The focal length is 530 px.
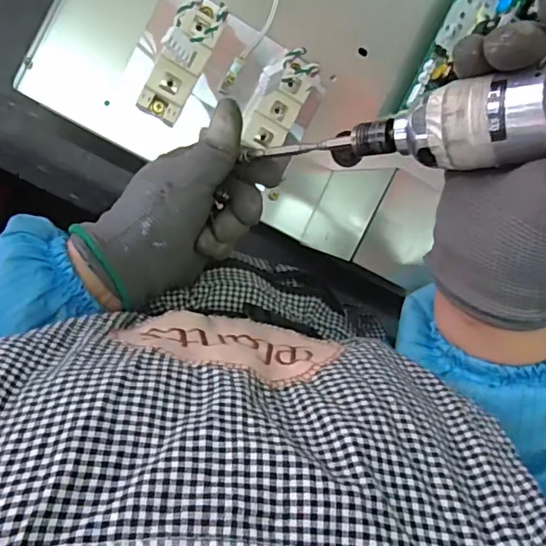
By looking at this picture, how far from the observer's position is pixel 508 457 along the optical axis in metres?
0.232

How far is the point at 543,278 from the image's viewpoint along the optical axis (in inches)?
9.49

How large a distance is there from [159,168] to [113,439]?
0.601 ft

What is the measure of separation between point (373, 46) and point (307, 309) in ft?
0.780

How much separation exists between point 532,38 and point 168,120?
254mm

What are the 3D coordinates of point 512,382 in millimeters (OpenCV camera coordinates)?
(123, 56, 282)

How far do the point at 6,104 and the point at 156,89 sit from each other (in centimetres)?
17.4

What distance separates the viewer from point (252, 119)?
0.402 meters

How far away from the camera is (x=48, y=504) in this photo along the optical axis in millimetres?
164

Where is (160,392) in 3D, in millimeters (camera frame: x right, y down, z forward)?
(-45, 47, 210)

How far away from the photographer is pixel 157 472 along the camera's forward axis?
0.179m

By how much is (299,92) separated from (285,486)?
31.1 cm

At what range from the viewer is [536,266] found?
0.778 ft

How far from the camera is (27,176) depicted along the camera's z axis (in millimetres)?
478

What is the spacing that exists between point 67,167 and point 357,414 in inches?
14.54

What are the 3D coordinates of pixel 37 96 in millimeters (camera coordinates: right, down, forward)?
(-174, -131, 374)

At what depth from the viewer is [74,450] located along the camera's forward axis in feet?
0.586

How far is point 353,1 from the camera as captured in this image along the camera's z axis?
0.448 m
